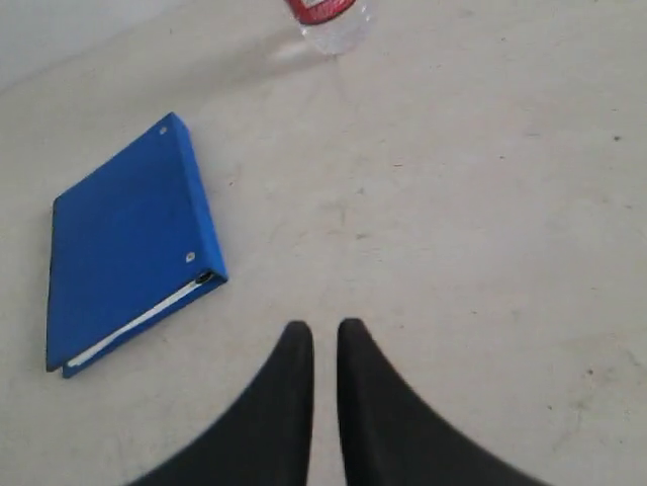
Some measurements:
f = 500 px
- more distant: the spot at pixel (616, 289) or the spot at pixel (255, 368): spot at pixel (255, 368)
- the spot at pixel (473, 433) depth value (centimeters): 23
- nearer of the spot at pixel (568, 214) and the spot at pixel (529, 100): spot at pixel (568, 214)
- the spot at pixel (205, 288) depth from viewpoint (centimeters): 35
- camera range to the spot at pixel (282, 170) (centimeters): 39
